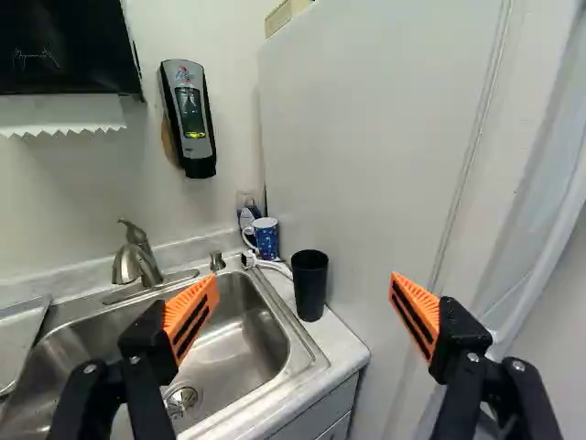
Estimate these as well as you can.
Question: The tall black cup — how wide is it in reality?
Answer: About 74 mm.

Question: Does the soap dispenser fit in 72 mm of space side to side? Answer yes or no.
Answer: No.

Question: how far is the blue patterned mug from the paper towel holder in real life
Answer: About 595 mm.

